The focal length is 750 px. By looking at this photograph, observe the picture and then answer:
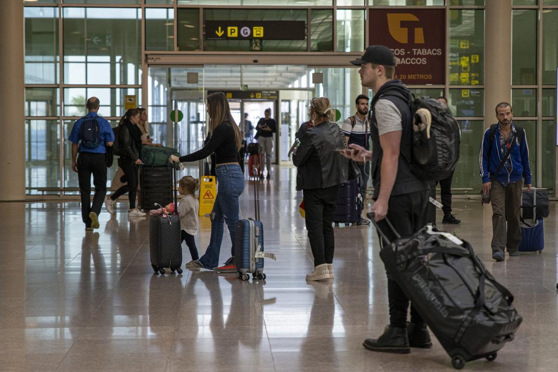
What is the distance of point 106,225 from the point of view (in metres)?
11.4

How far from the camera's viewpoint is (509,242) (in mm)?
8508

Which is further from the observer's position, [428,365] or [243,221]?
[243,221]

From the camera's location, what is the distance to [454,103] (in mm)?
17172

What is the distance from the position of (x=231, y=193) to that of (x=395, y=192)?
2782mm

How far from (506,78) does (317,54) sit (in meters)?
4.23

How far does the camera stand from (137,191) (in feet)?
46.4

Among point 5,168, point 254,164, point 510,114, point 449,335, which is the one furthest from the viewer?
point 254,164

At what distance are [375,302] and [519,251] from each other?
3320mm

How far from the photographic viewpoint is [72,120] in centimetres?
1672

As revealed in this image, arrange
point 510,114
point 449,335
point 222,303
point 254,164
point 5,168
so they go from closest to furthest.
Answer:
1. point 449,335
2. point 222,303
3. point 510,114
4. point 5,168
5. point 254,164

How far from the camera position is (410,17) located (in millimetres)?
16938

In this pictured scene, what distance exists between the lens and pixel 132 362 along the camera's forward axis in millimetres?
4316

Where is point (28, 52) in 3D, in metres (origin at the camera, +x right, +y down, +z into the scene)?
(-5.63, -3.00, 16.73)

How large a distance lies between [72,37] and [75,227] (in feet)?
23.0

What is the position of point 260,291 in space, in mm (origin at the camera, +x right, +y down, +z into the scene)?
(-162, 912, 6430)

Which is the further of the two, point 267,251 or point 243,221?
point 267,251

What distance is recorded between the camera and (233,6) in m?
16.9

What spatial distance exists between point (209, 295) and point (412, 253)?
2558 mm

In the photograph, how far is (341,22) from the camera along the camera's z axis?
1700 centimetres

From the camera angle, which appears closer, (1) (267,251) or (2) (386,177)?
(2) (386,177)

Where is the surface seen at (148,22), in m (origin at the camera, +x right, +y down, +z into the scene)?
(-2.92, -3.66, 16.72)

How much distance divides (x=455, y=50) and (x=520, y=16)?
1646mm
